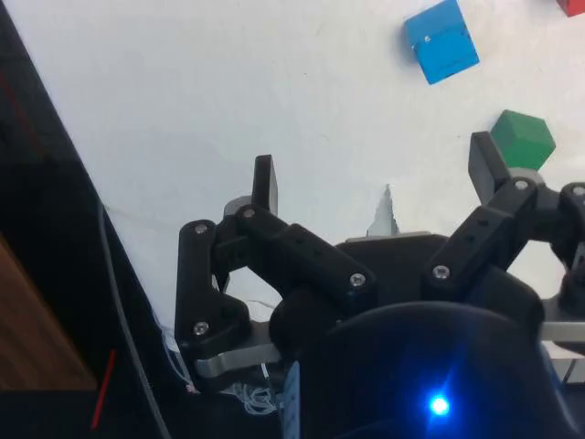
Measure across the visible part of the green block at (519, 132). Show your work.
Real span ≈ 6.9 cm
Opposite edges: (509, 111), (538, 168)
Span in the image = sqrt((538 - 509)^2 + (168 - 111)^2) = 64 px
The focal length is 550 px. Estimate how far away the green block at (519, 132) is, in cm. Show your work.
Depth = focal length * real span / span in the image = 550 * 6.9 / 64 = 59.3 cm
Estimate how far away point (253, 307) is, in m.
0.88
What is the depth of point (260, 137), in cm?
64.5
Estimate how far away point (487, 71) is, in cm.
57.8
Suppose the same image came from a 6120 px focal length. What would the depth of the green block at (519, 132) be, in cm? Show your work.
Depth = focal length * real span / span in the image = 6120 * 6.9 / 64 = 659.8 cm
